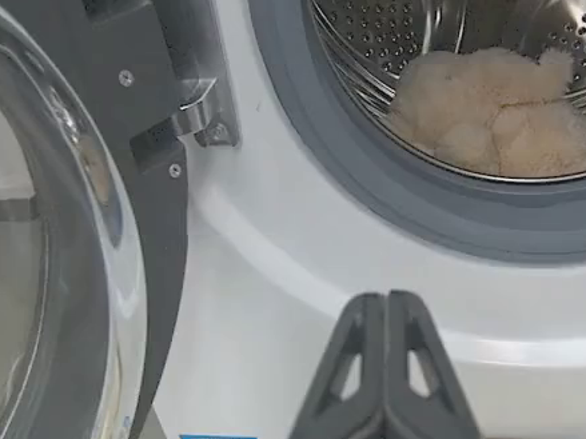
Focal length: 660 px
distance from camera to the point at column 263, row 263 (inches)?

17.6

Which is further off, the point at column 546, row 355 or the point at column 143, row 168?

point at column 546, row 355

Which one's further back, the point at column 36, row 244 or the point at column 262, row 2?

point at column 262, row 2

Distance of the point at column 36, row 244 relative to the point at column 143, row 168 (inches)?

2.6

Let me know the depth of the point at column 325, row 152. [inches]

16.0

Along the viewing direction, how far away is the point at column 434, row 88 (inches)?

22.2

